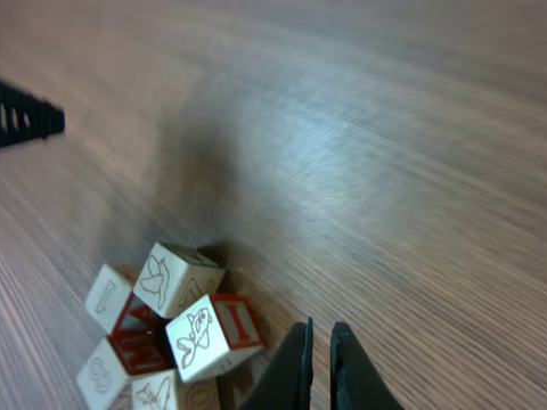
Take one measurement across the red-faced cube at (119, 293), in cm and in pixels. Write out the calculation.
True size ≈ 3.4 cm
Edge pixels: (117, 267), (122, 329)
Size in pixels = √((122 − 117)² + (329 − 267)²) = 62 px
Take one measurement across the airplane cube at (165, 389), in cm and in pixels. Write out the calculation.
True size ≈ 4.0 cm
Edge pixels: (132, 389), (217, 389)
Size in pixels = 217 − 132 = 85 px
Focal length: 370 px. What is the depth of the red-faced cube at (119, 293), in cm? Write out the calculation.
Depth = focal length × true size ÷ size in pixels = 370 × 3.4 ÷ 62 = 20.3 cm
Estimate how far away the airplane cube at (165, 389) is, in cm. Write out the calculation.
Depth = focal length × true size ÷ size in pixels = 370 × 4.0 ÷ 85 = 17.4 cm
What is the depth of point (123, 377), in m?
0.18
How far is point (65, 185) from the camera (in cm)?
29.8
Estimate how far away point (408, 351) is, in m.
0.16
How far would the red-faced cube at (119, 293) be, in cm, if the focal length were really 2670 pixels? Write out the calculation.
Depth = focal length × true size ÷ size in pixels = 2670 × 3.4 ÷ 62 = 146.4 cm
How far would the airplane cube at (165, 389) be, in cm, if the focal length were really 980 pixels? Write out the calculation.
Depth = focal length × true size ÷ size in pixels = 980 × 4.0 ÷ 85 = 46.1 cm
